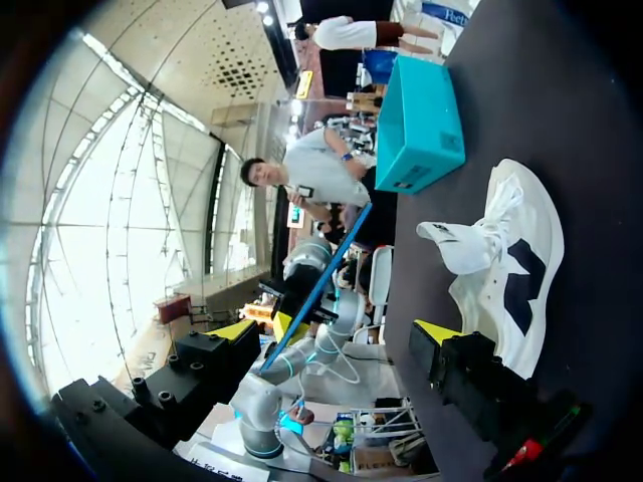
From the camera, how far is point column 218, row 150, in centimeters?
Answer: 563.0 centimeters
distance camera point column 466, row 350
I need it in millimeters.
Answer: 65 millimeters
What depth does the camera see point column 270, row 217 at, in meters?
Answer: 7.459 meters
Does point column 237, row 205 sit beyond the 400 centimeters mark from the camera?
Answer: Yes
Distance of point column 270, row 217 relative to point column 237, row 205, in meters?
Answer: 1.374 meters
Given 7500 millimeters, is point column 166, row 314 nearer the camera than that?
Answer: Yes
